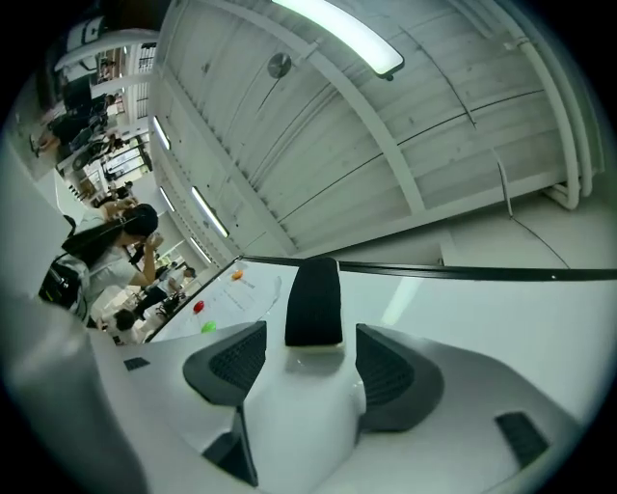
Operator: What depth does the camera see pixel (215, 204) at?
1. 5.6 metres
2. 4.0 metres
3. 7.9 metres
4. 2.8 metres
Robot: 4
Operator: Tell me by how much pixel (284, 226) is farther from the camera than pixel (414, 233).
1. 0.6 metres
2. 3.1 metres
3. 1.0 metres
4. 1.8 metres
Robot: 3
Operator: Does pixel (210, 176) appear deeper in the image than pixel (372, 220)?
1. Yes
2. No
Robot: 1
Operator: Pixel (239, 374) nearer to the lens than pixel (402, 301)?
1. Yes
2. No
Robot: 1
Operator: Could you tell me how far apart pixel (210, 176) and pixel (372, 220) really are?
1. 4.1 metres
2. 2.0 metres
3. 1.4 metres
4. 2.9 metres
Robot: 4
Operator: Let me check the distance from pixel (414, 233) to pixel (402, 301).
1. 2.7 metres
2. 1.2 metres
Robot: 2
